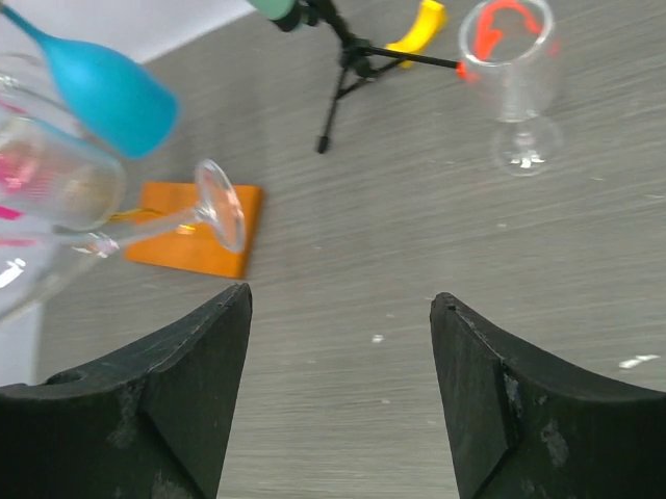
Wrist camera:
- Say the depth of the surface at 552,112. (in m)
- It's about 0.447 m away.
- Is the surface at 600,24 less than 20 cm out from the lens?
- nope
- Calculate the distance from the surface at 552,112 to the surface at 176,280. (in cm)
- approx 50.6 cm
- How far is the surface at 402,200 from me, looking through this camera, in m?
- 0.499 m, roughly.
